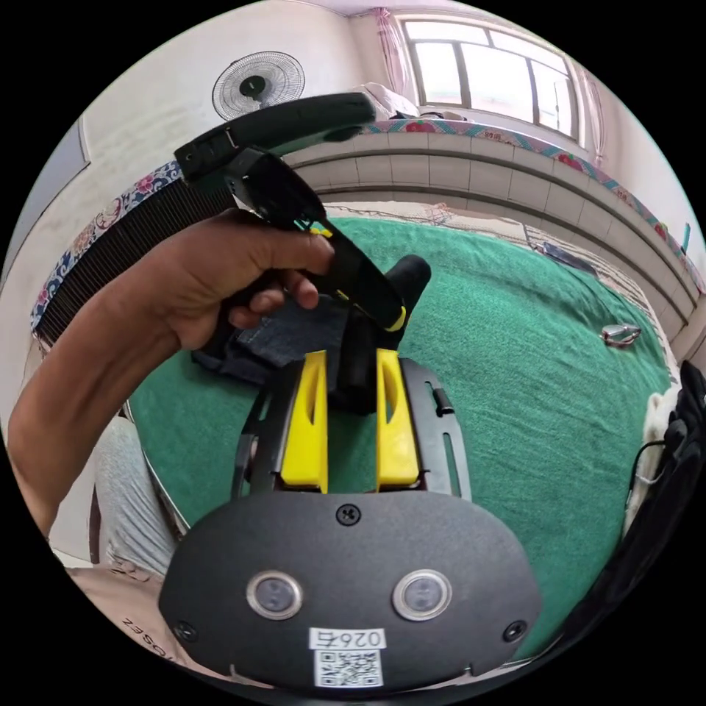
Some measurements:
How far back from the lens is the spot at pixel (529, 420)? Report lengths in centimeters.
18.6 centimeters.
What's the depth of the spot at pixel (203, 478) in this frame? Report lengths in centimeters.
21.5 centimeters.
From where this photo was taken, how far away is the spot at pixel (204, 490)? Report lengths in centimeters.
20.5 centimeters.
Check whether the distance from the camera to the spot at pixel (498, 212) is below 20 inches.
No.
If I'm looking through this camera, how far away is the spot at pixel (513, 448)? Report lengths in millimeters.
174 millimeters.
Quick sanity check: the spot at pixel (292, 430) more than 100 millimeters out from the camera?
No.
